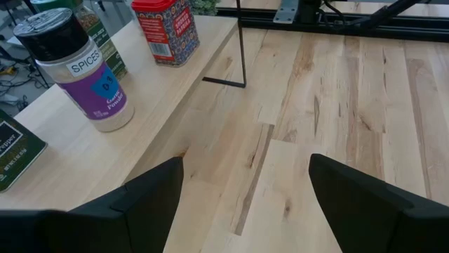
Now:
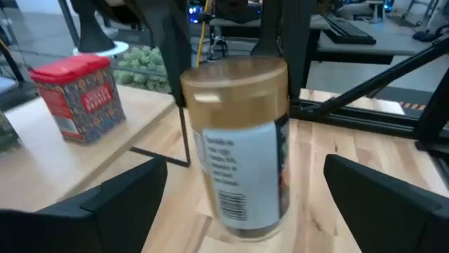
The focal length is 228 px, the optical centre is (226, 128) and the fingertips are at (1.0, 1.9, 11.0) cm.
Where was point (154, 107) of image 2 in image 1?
[219, 31]
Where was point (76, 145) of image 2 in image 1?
[169, 67]
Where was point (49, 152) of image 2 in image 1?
[149, 74]
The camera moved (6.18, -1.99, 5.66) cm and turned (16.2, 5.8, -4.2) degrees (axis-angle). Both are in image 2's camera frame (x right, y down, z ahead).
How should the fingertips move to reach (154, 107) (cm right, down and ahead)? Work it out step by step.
Match in image 1: (219, 31)
Lens distortion: small
Corrected for the turn = (219, 31) rotated by (-16.2, -5.8, 4.2) degrees = (201, 99)
Disparity in x = 201 - 154 = 47 px
Pixels from centre = 201 - 226 = -25 px
Depth = (focal length * move right - pixels from centre * move ahead) / disparity = (228 * 6.18 - (-25) * 5.66) / 47 = (1409.04 - (-141.5)) / 47 = 1550.54 / 47 = 33.0 cm
Right of the camera = (x - centre x) * depth / focal length = (154 - 226) * 33.0 / 228 = -10.4 cm
Down from the camera = (y - centre y) * depth / focal length = (107 - 128) * 33.0 / 228 = -3.0 cm
Offset = (right, down, depth) - fingertips = (-10.4, -3.0, 33.0) - (1.0, 1.9, 11.0) = (-11.4, -4.9, 22.0) cm
Between the fingers? no
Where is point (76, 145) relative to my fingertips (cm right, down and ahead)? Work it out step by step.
Match in image 1: (169, 67)
Lens distortion: small
Corrected for the turn = (169, 67) rotated by (-16.2, -5.8, 4.2) degrees = (149, 127)
Disparity in x = 149 - 76 = 73 px
Pixels from centre = 149 - 226 = -77 px
Depth = (focal length * move right - pixels from centre * move ahead) / disparity = (228 * 6.18 - (-77) * 5.66) / 73 = (1409.04 - (-435.82)) / 73 = 1844.86 / 73 = 25.3 cm
Right of the camera ~ -16.8 cm
Down from the camera ~ 1.8 cm
Offset = (right, down, depth) - fingertips = (-16.8, 1.8, 25.3) - (1.0, 1.9, 11.0) = (-17.8, -0.1, 14.3) cm
Between the fingers? no
